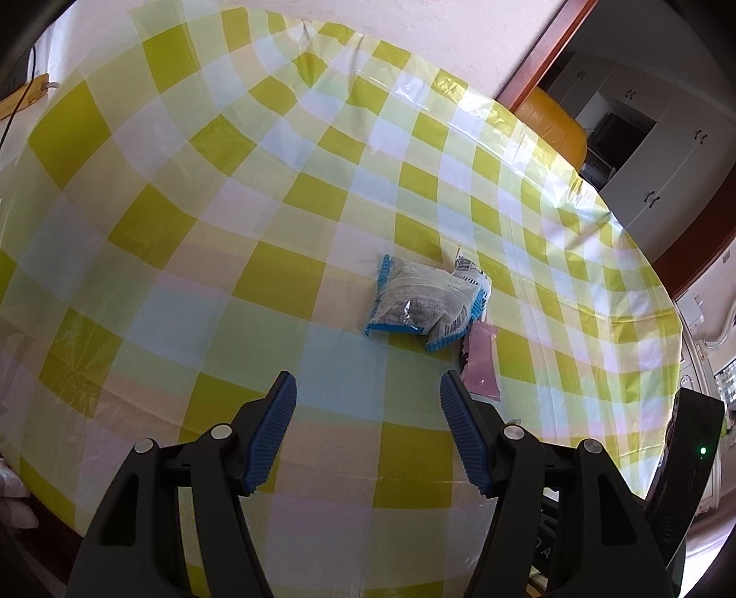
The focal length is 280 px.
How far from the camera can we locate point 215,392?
13.7 cm

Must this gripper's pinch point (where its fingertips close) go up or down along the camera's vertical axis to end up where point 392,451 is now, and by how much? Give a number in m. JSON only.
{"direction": "down", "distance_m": 0.054}

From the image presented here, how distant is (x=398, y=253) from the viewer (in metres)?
0.263

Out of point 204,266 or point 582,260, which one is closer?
point 204,266

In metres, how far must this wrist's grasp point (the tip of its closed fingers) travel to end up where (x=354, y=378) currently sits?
0.048

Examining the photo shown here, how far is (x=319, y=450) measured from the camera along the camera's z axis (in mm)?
143

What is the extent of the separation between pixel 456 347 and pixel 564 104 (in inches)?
145.68

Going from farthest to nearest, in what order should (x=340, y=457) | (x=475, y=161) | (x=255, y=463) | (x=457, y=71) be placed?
(x=457, y=71) → (x=475, y=161) → (x=340, y=457) → (x=255, y=463)

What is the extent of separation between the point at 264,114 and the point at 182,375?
0.902ft

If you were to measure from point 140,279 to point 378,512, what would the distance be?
0.209m

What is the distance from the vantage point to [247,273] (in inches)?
7.34

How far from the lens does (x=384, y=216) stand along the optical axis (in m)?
0.288

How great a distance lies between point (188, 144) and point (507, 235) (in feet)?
1.367

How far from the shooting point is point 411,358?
0.203 m

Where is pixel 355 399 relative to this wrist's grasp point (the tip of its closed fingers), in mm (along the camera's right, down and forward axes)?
(-8, 23, 39)

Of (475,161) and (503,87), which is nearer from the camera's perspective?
(475,161)

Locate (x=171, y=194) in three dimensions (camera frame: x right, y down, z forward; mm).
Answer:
(-157, -89, 173)

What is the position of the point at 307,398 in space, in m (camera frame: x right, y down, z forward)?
(-0.036, 0.054, 0.158)

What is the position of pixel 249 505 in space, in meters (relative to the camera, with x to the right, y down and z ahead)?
(-0.062, 0.103, 0.110)

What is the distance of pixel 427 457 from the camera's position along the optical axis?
16.4cm

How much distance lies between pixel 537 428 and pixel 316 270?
24.3cm

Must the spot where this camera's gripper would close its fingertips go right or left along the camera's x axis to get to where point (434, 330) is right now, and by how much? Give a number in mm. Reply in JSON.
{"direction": "right", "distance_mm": 47}

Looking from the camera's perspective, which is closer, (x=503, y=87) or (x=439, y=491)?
(x=439, y=491)

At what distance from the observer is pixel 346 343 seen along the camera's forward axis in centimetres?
18.8

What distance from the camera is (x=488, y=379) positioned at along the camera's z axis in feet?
0.604

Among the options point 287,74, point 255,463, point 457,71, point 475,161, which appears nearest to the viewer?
point 255,463

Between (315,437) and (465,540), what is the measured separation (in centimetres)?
12.9
